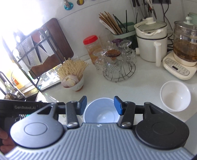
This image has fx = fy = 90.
Q1. How far does the small white bowl @ (x=175, y=95) lie from the point of view of this shot? Reply in plain English.
A1. About 247 millimeters.

Q2. How far does the spot at (x=160, y=75) lie from the point of view of this shot? Reply in plain English.
A2. About 341 millimeters.

Q3. How far does the spot at (x=40, y=72) lie from the point of view of this shot? Reply in plain English.
A3. About 574 millimeters.

Q4. How far does the spot at (x=58, y=90) lie from the point of view of this shot? Reply in plain English.
A4. About 524 millimeters.

Q5. How far does the spot at (x=173, y=104) lie from the point of view of this shot? Reply in plain English.
A5. About 232 millimeters.

Q6. How far does the spot at (x=103, y=76) lie from the point of view of this shot? Reply in plain English.
A6. About 475 millimeters.

Q7. For the log: distance between the small white bowl @ (x=175, y=95) and the spot at (x=40, y=72)? Reply in plain English.
A7. It's about 801 millimeters.

Q8. If I'm looking through this camera, how far away is the spot at (x=71, y=116)? Reply in plain English.
A8. About 66 millimeters.

